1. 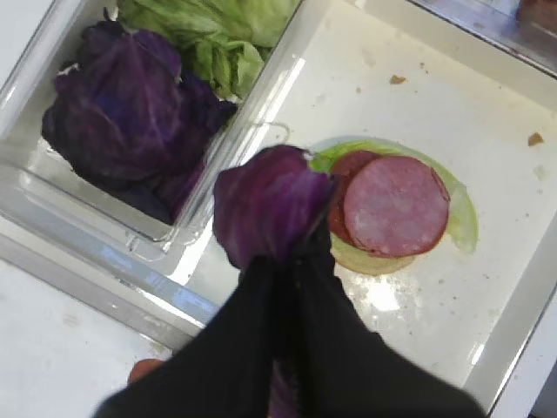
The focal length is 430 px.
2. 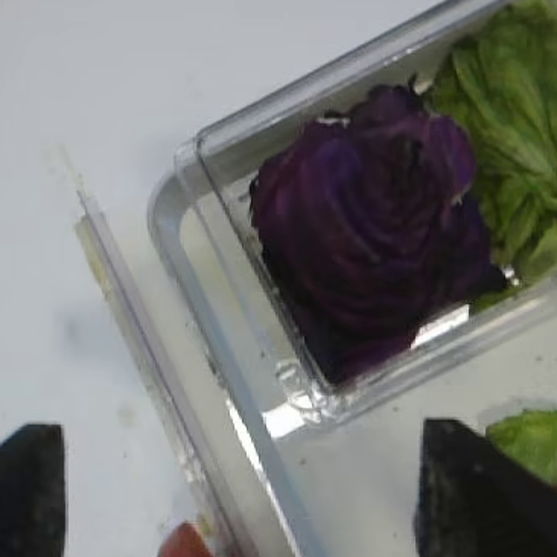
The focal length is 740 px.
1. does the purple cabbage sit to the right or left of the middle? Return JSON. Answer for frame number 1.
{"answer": "left"}
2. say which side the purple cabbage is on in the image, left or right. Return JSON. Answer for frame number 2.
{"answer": "right"}
